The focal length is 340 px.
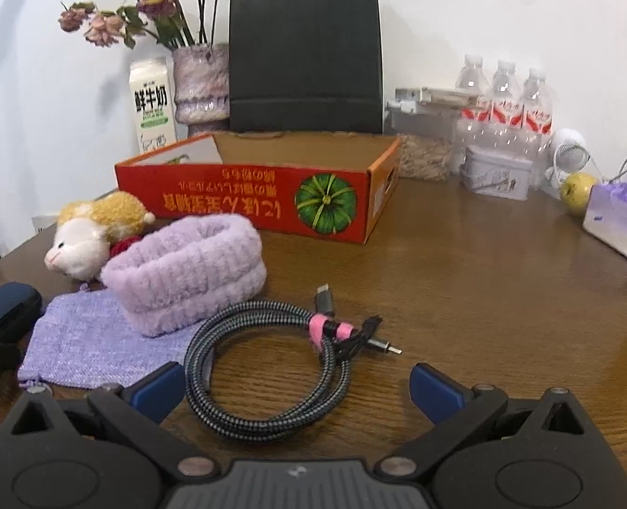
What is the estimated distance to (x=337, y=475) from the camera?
0.051 meters

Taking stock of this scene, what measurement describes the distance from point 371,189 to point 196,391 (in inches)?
8.78

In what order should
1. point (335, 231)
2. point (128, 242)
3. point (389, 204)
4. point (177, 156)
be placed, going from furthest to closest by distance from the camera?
point (177, 156) > point (389, 204) > point (335, 231) > point (128, 242)

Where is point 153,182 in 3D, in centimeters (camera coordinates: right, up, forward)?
(-18.5, 8.7, 36.7)

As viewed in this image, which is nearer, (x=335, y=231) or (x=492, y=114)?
(x=335, y=231)

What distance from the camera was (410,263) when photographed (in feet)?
0.938

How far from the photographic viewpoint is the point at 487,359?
18.3cm

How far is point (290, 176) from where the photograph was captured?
30.6cm

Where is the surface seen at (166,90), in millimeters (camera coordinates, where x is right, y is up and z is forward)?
(-255, 296, 522)

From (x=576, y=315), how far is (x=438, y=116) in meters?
0.353

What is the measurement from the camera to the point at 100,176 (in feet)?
2.689

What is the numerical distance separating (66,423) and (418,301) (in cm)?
22.5

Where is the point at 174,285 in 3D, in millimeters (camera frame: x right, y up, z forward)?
(-80, -17, 187)

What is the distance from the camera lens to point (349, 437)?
143 mm

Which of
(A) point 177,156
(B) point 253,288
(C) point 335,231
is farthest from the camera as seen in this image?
(A) point 177,156

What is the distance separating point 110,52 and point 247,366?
0.870 metres

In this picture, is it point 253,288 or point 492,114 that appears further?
point 492,114

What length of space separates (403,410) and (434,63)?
0.589m

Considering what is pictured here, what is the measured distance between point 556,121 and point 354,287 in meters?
0.561

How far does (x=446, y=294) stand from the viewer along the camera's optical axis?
24.6cm

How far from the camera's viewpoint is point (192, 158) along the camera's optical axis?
0.517 m

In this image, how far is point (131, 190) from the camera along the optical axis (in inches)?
15.20
